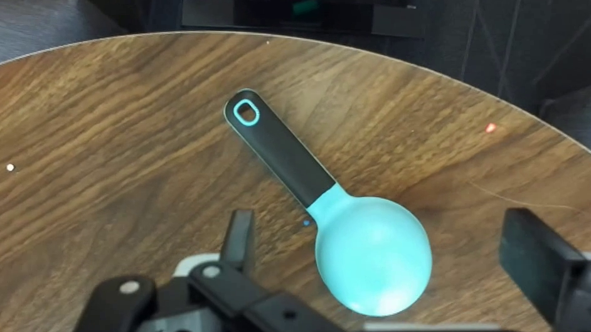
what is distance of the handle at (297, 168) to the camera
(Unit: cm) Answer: about 25.2 cm
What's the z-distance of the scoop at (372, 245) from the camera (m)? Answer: about 0.227 m
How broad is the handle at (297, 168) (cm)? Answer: about 2.3 cm
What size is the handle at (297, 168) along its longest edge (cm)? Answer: about 7.4 cm
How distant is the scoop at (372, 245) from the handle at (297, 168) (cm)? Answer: about 5.8 cm
